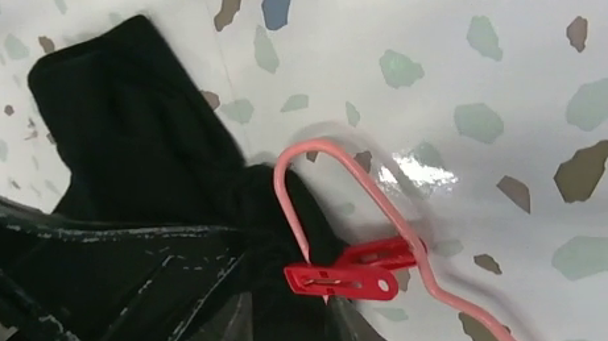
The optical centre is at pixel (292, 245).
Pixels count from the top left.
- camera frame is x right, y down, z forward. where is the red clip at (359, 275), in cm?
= (2.4, 1.1, 18.8)
